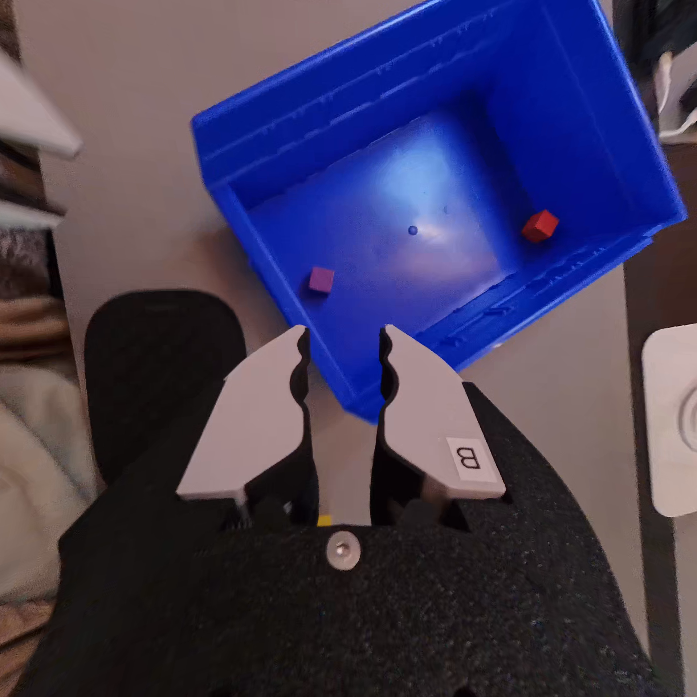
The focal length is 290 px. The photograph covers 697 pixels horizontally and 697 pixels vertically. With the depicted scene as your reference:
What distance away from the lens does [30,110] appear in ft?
0.33

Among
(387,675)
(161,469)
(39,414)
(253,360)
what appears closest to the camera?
(387,675)

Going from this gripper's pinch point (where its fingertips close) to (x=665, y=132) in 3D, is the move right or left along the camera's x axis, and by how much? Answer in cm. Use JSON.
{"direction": "right", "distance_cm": 35.2}

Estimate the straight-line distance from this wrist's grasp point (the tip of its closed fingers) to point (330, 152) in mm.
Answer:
203

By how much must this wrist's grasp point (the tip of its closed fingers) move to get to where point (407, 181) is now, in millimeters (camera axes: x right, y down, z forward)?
(60, -157, 145)

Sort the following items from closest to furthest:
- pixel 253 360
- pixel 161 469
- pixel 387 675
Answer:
1. pixel 387 675
2. pixel 161 469
3. pixel 253 360

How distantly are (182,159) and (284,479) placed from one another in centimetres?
30.7

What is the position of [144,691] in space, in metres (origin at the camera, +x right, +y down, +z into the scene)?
(-0.026, 0.043, 0.037)

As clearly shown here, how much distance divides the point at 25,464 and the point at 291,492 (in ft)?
0.94

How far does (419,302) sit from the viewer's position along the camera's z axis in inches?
11.69

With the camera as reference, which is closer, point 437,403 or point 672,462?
point 437,403

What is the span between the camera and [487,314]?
0.25 meters

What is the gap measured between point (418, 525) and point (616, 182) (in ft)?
1.06

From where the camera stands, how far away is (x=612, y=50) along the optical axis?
205 mm

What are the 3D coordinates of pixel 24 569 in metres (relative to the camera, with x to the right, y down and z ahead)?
(-0.250, 0.170, 0.225)

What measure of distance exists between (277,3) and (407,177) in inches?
7.55

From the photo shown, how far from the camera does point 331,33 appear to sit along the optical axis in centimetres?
27.5

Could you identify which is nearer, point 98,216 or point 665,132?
point 98,216

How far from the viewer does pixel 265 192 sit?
0.855 ft

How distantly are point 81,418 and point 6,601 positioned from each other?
0.444 feet

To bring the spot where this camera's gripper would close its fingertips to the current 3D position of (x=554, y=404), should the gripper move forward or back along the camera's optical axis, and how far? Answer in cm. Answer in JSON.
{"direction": "forward", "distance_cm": 18.2}

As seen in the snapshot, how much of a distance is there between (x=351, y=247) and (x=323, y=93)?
0.378 ft

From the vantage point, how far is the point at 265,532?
0.171ft

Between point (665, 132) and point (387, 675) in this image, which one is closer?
point (387, 675)

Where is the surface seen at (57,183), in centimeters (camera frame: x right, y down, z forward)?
(-24.6, -14.0, 24.8)

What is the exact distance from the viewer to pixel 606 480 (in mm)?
340

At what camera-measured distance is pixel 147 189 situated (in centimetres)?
25.8
